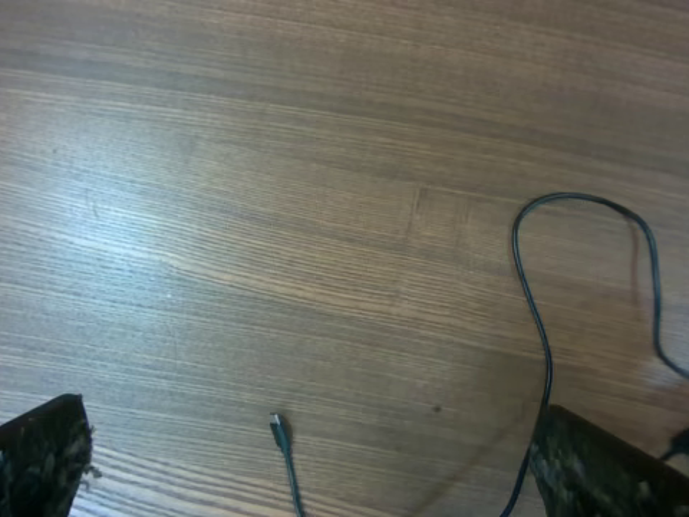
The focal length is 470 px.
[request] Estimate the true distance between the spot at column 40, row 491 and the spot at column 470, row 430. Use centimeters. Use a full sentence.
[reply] The distance from the spot at column 40, row 491 to the spot at column 470, row 430 is 28.9 centimetres.
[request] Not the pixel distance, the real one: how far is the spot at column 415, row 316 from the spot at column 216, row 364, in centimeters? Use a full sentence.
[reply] The spot at column 415, row 316 and the spot at column 216, row 364 sit about 14.1 centimetres from each other.
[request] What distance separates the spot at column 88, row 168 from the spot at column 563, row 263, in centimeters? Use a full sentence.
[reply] The estimated distance from the spot at column 563, row 263 to the spot at column 88, row 168 is 34.7 centimetres.
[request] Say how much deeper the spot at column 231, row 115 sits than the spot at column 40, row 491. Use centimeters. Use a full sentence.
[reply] The depth of the spot at column 231, row 115 minus the depth of the spot at column 40, row 491 comes out to 25.8 centimetres.
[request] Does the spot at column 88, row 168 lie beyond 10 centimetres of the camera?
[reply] Yep.
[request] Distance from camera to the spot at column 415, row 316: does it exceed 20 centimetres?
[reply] Yep.
